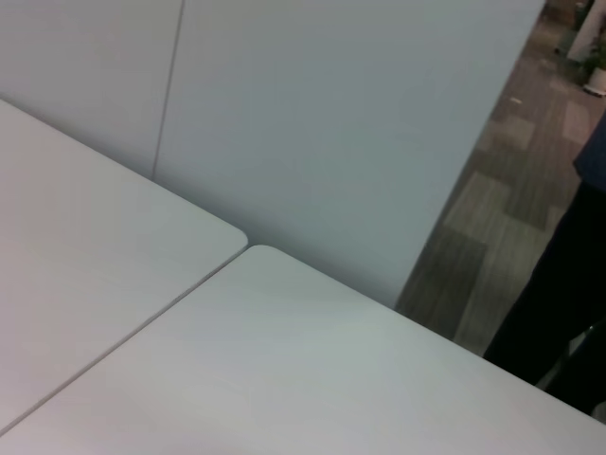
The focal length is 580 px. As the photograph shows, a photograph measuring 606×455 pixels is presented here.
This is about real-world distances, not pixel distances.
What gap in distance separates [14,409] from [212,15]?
0.480 meters

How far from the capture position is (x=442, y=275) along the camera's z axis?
2.133 m

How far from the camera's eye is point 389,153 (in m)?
0.676

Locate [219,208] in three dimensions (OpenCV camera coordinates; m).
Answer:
(-0.108, -0.031, 0.802)

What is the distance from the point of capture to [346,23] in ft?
2.093

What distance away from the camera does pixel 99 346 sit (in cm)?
53.6

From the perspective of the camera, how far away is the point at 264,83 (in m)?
0.704

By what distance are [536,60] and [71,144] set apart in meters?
5.712

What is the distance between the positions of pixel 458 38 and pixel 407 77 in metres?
0.065

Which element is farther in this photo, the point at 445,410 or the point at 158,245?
the point at 158,245

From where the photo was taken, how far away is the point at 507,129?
12.783 feet

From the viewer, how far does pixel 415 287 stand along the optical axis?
2016mm

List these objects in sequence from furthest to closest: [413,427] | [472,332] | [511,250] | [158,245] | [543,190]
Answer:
[543,190]
[511,250]
[472,332]
[158,245]
[413,427]

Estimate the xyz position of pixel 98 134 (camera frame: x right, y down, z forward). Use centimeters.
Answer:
(-28.5, -13.9, 83.8)

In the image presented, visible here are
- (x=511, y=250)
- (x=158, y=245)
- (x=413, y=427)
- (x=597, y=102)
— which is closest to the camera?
(x=413, y=427)

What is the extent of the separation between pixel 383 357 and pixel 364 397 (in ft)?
0.224

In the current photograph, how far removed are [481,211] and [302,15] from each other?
2215mm

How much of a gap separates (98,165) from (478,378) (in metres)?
0.562

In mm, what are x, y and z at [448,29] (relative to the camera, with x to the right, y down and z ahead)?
(157, -207, 601)

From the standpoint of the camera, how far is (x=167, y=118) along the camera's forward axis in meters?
0.780

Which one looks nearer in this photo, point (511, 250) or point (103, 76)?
point (103, 76)

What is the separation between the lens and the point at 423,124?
2.125 feet

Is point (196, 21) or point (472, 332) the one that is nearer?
point (196, 21)
